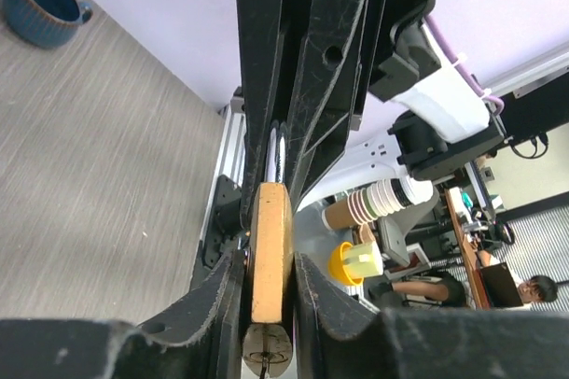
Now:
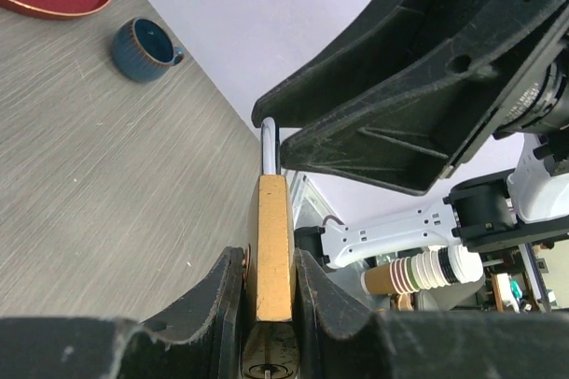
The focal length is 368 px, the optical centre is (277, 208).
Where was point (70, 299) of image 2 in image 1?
[24, 293]
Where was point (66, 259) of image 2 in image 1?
[9, 254]
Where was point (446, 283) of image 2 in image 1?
[401, 207]
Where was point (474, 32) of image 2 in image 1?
moved
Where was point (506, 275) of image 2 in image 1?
[457, 189]
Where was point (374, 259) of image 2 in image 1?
[333, 196]
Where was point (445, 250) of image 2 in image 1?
[396, 177]
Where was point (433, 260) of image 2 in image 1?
[386, 188]
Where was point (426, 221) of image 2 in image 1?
[373, 153]
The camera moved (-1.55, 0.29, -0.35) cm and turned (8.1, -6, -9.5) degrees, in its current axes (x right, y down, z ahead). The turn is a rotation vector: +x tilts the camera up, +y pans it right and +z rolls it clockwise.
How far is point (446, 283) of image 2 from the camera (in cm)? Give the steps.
Match in image 1: (401, 207)
Lens distortion: small
Without the rotation = (401, 207) rotated by (-8.1, 6, 9.5) degrees = (442, 285)
Shift in x = 442 − 446 = -4 px, too small to triangulate
Estimated depth ≈ 85.3 cm
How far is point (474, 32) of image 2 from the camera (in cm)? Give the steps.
Match in image 1: it moved, so can't triangulate
Estimated depth ≈ 14.2 cm
